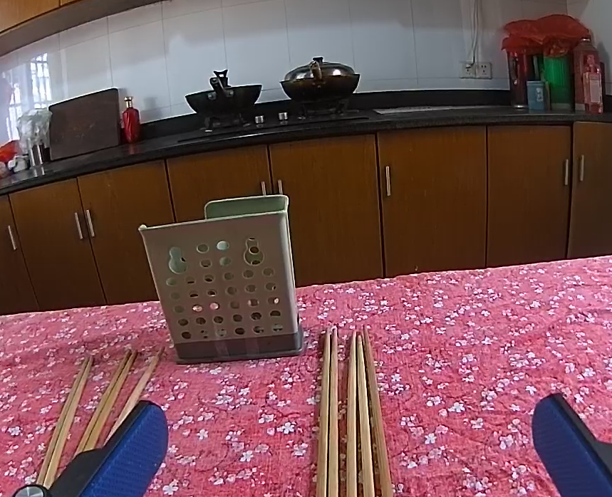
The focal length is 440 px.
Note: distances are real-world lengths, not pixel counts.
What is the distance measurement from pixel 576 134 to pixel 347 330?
153.9cm

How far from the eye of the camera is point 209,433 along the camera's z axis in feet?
1.029

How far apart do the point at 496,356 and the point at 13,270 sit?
1.960 meters

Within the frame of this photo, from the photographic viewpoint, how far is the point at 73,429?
325 mm

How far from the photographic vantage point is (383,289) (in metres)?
0.527

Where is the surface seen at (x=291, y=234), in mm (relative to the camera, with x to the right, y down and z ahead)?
(-52, -51, 1612)

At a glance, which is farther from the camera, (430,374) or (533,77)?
(533,77)

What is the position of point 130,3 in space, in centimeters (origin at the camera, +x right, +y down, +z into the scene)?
(-85.7, -116.7, 174.1)

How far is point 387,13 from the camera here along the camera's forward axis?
1857 mm

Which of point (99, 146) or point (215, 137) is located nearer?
point (215, 137)

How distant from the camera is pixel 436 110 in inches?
67.65

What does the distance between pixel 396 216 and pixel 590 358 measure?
4.204 ft

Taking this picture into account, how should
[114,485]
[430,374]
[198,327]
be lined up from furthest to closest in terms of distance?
[198,327] > [430,374] > [114,485]

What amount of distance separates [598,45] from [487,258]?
1.244m

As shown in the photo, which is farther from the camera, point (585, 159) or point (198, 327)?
point (585, 159)

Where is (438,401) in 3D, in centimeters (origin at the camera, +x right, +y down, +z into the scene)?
(10.3, 12.0, 32.1)

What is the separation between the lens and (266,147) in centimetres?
150.7

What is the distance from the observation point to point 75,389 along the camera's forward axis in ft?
1.252

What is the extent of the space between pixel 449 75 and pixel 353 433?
6.646ft

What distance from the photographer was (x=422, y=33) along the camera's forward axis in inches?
74.13

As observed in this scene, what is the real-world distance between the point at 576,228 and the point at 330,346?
1.632m

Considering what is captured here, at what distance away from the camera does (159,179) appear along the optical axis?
1.537 metres

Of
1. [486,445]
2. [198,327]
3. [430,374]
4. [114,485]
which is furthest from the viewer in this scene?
[198,327]
